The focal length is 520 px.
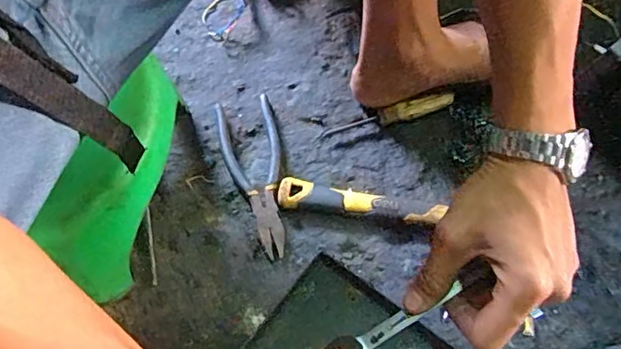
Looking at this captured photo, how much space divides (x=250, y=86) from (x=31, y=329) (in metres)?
0.441

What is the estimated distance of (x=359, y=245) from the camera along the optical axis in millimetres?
578

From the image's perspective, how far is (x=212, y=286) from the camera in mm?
551

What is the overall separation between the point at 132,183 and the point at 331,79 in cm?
29.9

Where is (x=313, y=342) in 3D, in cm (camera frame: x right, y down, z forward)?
(0.2, 12.3, 38.1)

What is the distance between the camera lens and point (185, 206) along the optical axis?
1.926 ft

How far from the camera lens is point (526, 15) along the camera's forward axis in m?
0.297

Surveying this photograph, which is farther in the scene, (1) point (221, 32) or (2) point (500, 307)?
(1) point (221, 32)

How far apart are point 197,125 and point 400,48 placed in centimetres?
25.4

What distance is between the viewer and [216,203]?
1.942 ft

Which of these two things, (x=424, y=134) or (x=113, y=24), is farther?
(x=424, y=134)

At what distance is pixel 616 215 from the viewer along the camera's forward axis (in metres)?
0.589

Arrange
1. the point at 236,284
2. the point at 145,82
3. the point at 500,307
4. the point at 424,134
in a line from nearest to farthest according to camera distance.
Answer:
1. the point at 500,307
2. the point at 145,82
3. the point at 236,284
4. the point at 424,134

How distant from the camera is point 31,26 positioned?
305 mm

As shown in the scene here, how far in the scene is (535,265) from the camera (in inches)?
12.02

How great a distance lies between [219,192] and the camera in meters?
0.600

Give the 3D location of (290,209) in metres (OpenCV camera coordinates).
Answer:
(-0.023, 0.039, 0.591)

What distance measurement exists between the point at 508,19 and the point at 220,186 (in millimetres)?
384

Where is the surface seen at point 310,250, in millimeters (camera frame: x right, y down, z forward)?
(-1, 83, 575)

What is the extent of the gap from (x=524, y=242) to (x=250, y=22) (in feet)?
1.593

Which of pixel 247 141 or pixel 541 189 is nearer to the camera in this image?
pixel 541 189

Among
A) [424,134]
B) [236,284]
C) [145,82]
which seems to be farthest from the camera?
[424,134]

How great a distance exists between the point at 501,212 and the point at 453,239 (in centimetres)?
3.4
